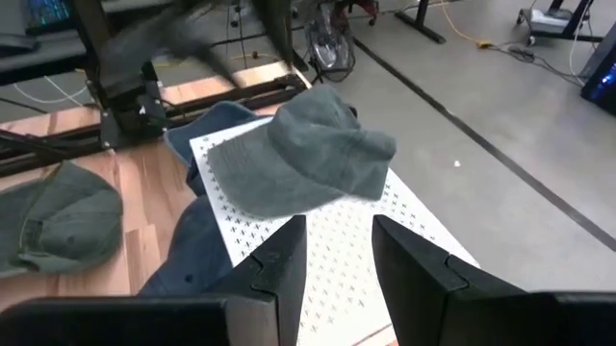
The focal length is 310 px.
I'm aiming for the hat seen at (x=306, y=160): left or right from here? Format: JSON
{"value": "left"}

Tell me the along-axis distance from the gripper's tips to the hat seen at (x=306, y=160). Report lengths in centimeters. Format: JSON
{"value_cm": 23.8}

